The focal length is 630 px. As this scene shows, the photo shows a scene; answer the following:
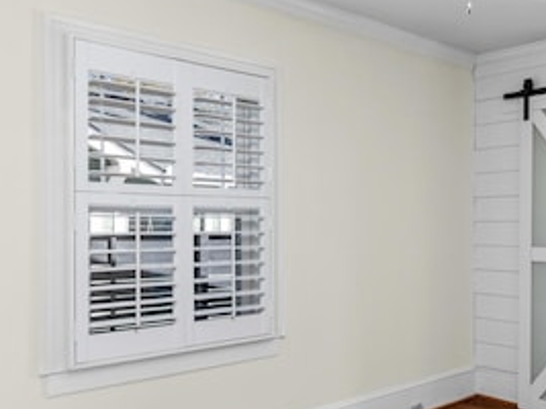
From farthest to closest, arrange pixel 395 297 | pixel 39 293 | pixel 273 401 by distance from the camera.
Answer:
pixel 395 297 > pixel 273 401 > pixel 39 293

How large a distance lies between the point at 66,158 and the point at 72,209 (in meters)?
0.22

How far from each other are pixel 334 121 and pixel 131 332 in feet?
5.75

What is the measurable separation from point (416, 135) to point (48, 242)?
2520 mm

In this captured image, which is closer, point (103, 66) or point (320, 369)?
point (103, 66)

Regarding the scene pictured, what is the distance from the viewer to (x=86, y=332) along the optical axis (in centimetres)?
303

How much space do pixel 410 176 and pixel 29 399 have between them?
2676 mm

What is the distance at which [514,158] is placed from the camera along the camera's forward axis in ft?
14.8

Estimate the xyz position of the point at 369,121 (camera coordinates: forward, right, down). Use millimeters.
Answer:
(4178, 645, -539)

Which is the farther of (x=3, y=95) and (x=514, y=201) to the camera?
(x=514, y=201)

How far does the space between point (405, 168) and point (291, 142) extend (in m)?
0.99

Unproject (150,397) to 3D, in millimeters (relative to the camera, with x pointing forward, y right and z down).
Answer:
(3206, -581, 956)

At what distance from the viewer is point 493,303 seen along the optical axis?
4.58m

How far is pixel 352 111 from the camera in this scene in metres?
4.10

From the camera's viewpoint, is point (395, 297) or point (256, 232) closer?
point (256, 232)

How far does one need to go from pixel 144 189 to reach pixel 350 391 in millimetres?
1810

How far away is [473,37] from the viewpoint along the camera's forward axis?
4.36 m

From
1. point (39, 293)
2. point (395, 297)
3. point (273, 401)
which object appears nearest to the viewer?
point (39, 293)

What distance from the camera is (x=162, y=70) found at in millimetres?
3325

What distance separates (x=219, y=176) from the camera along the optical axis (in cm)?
346

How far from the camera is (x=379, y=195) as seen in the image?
420cm

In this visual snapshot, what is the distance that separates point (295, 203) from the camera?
378 cm

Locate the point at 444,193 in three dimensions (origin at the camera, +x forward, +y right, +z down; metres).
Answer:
(4.60, 1.29, -0.09)
